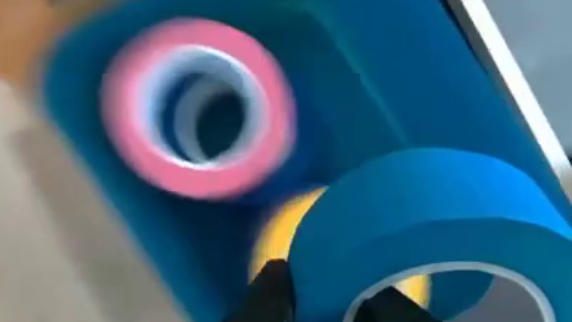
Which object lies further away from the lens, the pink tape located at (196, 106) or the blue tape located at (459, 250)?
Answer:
the pink tape
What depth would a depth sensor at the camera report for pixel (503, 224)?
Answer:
about 7.4 centimeters
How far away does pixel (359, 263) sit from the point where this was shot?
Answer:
about 7.7 centimeters
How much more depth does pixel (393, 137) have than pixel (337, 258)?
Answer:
about 15.2 centimeters
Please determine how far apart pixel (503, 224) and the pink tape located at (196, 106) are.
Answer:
about 13.5 centimeters
